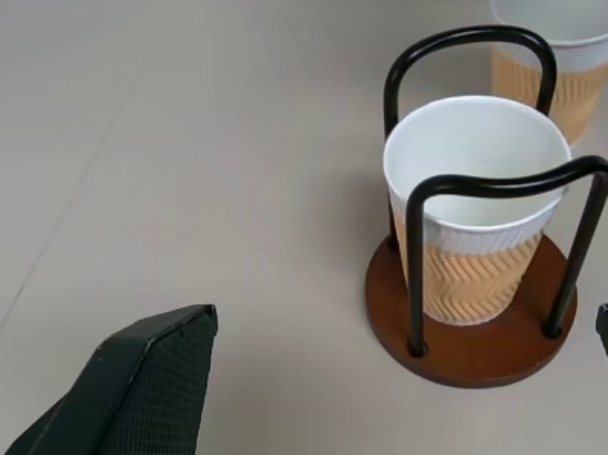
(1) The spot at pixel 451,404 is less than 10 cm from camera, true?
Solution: Nope.
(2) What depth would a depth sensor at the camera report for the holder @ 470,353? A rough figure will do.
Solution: Estimated at 27 cm.
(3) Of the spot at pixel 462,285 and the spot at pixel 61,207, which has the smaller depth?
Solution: The spot at pixel 462,285 is the nearer one.
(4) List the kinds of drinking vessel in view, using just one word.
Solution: Cups
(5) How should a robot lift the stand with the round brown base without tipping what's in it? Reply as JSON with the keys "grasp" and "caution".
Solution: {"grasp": "close the gripper firmly on a black bar", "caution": "lift slowly and keep the base level"}
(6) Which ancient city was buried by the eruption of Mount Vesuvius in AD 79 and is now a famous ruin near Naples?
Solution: The city was Pompeii.
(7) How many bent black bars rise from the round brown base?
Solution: Two bent black bars rise from the base.
